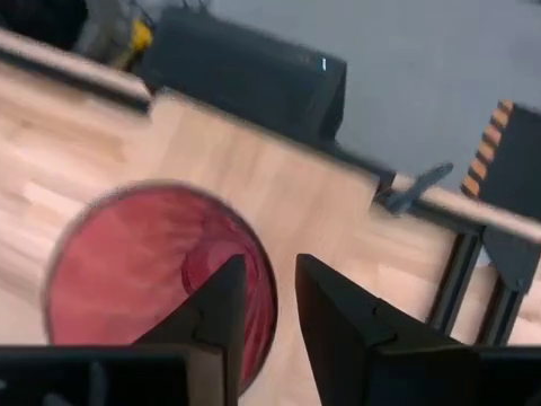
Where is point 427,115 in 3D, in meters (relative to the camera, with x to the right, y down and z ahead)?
(0.593, -0.331, 1.430)

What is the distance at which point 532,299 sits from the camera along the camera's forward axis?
1.416 ft

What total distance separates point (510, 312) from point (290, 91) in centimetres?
62.1

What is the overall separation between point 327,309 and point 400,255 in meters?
0.387

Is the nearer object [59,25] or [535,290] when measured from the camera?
[535,290]

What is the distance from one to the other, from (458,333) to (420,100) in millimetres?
1201

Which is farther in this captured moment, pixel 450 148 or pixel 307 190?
pixel 450 148

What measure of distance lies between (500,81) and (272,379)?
1.579 m

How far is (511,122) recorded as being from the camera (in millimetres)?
1405

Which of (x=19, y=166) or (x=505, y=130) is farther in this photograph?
(x=505, y=130)

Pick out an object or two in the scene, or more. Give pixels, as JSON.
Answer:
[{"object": "tumbler", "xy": [143, 271]}]

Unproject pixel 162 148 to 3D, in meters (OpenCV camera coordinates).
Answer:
(-0.091, -0.046, 0.303)

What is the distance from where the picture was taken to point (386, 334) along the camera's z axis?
0.064 m

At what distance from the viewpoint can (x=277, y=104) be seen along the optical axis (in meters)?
0.852

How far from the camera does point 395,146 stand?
1.411m

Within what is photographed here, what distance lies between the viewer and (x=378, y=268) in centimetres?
43.8

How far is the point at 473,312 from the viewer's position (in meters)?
0.429

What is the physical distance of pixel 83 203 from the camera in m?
0.449
